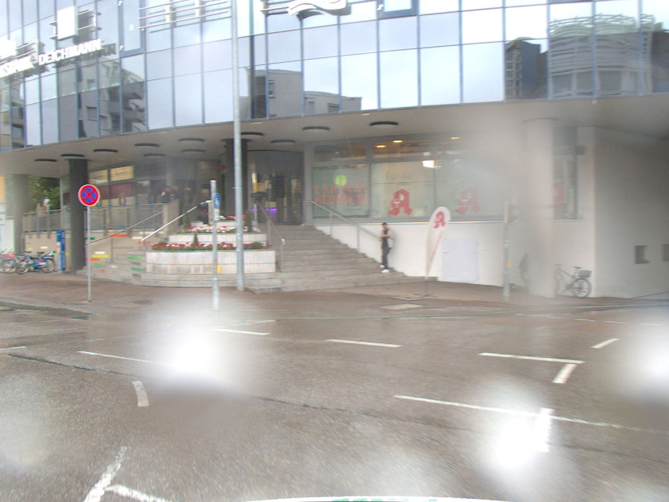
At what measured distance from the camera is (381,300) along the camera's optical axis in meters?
19.2

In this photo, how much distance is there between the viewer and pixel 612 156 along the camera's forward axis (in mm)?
24054

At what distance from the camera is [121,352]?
1085 cm

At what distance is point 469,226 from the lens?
79.3ft

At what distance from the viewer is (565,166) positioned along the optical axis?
76.9 feet

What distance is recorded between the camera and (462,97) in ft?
62.1

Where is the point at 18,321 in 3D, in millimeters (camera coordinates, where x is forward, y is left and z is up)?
(40690, 18830, -4023)

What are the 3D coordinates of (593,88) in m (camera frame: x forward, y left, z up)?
(18.33, -7.09, 4.25)

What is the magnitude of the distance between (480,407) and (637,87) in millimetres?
14405

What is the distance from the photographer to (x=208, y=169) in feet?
104

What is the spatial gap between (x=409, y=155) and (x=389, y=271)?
4804mm

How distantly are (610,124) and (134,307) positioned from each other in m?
16.3

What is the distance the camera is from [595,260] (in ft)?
76.5

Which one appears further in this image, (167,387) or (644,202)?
(644,202)

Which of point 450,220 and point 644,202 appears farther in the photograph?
point 644,202

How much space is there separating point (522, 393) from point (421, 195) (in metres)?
17.7

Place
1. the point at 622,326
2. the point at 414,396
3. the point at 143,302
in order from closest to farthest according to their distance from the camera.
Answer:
1. the point at 414,396
2. the point at 622,326
3. the point at 143,302

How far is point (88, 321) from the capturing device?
52.8 ft

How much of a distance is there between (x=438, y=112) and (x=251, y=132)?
677 cm

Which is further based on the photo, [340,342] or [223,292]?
[223,292]

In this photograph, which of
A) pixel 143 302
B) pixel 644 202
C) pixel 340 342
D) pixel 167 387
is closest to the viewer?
pixel 167 387

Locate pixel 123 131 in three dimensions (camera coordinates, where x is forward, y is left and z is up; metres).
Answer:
(20.00, 6.20, 3.35)

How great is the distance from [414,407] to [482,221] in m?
18.0
